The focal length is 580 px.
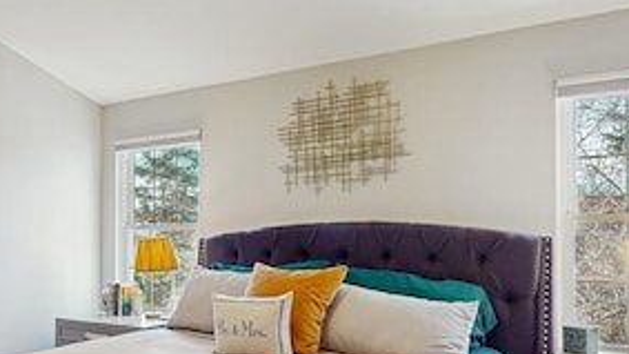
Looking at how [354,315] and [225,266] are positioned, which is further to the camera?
[225,266]

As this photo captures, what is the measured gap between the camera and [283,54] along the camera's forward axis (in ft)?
11.3

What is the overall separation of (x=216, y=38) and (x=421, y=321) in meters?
1.97

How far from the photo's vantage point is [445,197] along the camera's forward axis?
3.12 meters

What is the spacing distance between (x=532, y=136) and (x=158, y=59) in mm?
2180

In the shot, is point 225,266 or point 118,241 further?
point 118,241

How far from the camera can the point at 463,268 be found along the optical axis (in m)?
2.88

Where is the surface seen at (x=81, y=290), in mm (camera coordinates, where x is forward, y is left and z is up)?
(4034, 1731, -839)

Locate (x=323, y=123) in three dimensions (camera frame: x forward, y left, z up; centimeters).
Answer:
(348, -3, 30)

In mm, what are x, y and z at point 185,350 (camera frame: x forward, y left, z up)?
(2257, 536, -715)

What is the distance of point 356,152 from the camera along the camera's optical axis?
11.1ft

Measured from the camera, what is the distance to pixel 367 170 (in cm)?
334

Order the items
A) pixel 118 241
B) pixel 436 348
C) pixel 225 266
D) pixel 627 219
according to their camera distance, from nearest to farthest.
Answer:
1. pixel 436 348
2. pixel 627 219
3. pixel 225 266
4. pixel 118 241

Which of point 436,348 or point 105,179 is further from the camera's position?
point 105,179

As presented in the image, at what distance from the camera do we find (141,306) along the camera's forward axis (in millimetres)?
3763

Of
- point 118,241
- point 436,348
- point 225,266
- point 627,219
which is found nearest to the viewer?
point 436,348

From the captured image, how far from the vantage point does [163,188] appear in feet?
13.5

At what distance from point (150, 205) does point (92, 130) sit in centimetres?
72

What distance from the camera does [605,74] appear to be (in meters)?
2.81

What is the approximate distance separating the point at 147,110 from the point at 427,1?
2143mm

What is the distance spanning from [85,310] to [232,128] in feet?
5.85

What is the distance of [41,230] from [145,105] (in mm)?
1140

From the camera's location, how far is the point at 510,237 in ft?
9.25
